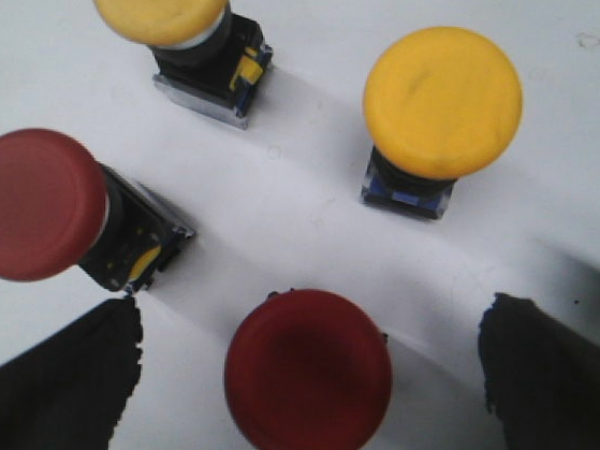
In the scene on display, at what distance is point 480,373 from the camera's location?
0.611 ft

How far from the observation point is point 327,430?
0.382ft

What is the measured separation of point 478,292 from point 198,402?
0.109 m

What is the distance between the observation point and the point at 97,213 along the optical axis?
0.131 metres

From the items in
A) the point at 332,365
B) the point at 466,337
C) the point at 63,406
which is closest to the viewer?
the point at 63,406

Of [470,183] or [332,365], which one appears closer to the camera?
[332,365]

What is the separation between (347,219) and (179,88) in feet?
0.251

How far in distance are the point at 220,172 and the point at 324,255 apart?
0.170ft

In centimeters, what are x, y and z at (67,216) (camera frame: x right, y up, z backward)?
(-5.6, 0.2, -12.9)

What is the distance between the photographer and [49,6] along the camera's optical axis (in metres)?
0.223

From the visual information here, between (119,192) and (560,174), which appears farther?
(560,174)

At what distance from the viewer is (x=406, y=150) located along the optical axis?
4.91 inches

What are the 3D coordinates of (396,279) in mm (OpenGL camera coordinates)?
(36, -20, -193)

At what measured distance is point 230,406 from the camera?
121mm

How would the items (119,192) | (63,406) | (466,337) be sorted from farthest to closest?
1. (466,337)
2. (119,192)
3. (63,406)

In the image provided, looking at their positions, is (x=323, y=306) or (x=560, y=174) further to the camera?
(x=560, y=174)

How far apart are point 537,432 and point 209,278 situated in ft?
0.429

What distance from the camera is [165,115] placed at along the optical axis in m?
0.211

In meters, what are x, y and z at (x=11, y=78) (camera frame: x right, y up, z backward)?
(-0.118, 0.060, -0.219)

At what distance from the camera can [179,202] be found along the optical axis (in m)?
0.205

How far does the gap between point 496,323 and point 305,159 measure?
0.108 meters

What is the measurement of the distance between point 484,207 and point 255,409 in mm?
119

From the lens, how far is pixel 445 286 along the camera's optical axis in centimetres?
19.1
